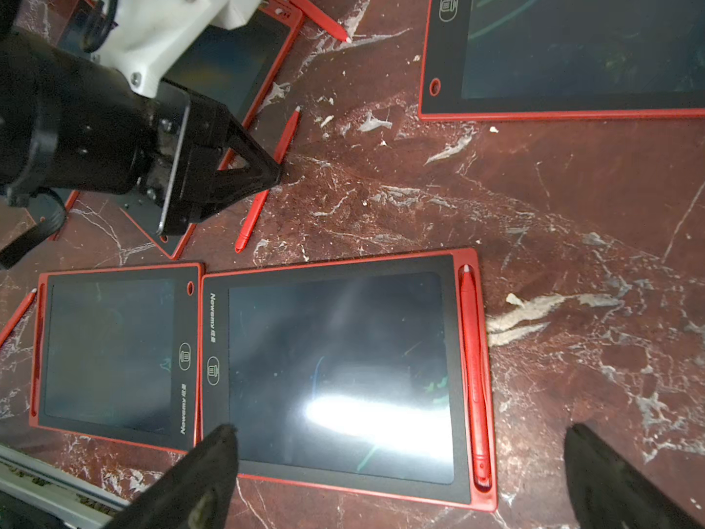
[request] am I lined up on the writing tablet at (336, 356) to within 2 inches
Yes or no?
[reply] no
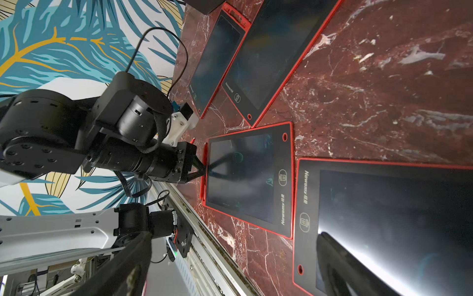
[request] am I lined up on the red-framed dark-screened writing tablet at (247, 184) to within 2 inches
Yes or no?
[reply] no
